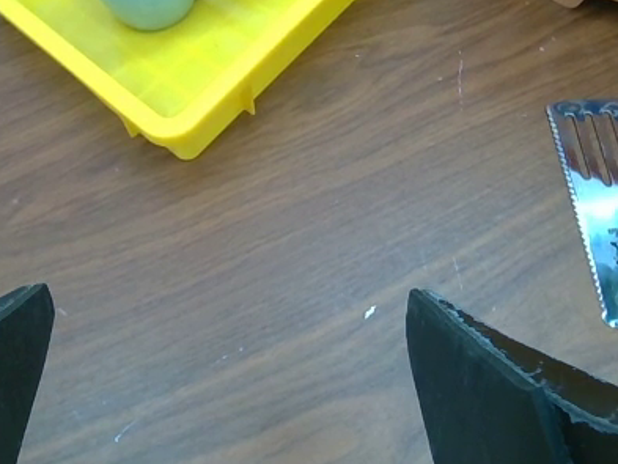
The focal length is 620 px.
What distance is the point at (510,13) from the camera at?
[A] 0.895 m
[B] 0.409 m
[C] 1.323 m
[D] 0.605 m
Answer: [B] 0.409 m
How far into the scene is the point at (593,33), counting from the camera?
[A] 0.404 m
[B] 0.195 m
[C] 0.281 m
[D] 0.135 m
Answer: [A] 0.404 m
What's the z-distance of the point at (154,232) from the camera?
[A] 0.114 m
[B] 0.356 m
[C] 0.243 m
[D] 0.166 m
Answer: [B] 0.356 m
Depth to the point at (453,241), please.
[A] 0.356 m
[B] 0.210 m
[C] 0.606 m
Answer: [A] 0.356 m
Please tell me the depth of the point at (409,126) as seen from the camera.
[A] 0.381 m
[B] 0.792 m
Answer: [A] 0.381 m
How far is the point at (219,49) from where the picture was taken?
[A] 0.626 m
[B] 0.397 m
Answer: [B] 0.397 m
